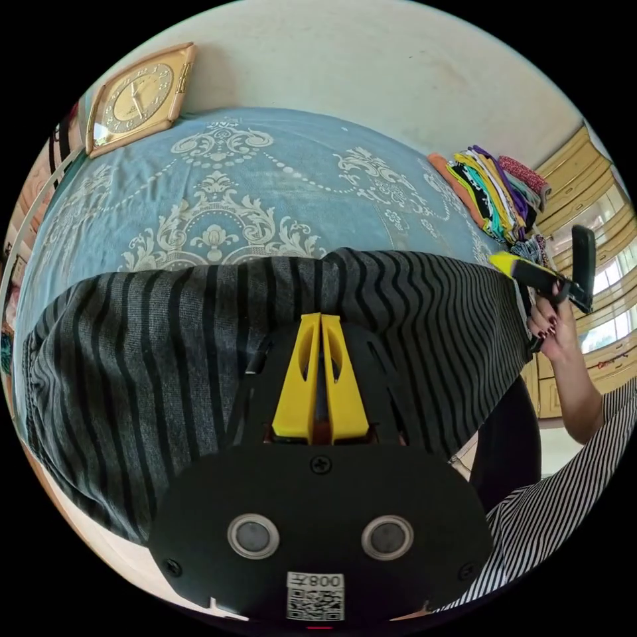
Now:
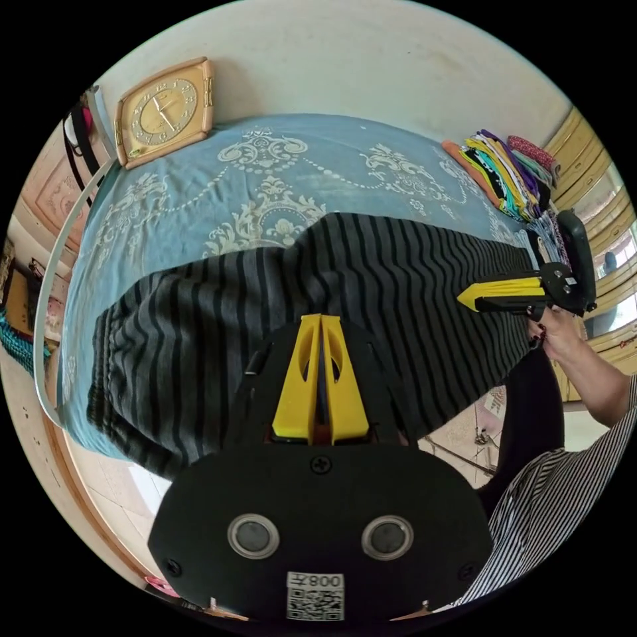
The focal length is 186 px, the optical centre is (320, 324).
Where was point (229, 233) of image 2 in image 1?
[149, 242]
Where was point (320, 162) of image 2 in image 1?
[281, 159]
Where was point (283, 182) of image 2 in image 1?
[228, 179]
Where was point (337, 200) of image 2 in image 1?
[290, 203]
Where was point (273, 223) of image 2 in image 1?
[201, 231]
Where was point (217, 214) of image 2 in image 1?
[144, 217]
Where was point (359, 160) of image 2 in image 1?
[331, 160]
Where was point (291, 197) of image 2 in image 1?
[233, 197]
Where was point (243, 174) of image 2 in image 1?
[188, 168]
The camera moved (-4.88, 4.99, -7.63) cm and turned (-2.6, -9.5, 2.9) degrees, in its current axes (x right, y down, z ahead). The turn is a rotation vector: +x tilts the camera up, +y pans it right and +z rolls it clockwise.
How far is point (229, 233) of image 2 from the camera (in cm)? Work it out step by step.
In image 1: (149, 242)
Lens distortion: too large to triangulate
Depth ~ 28.3 cm
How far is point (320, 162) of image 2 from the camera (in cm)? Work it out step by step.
In image 1: (281, 159)
Lens distortion: too large to triangulate
Depth ~ 36.0 cm
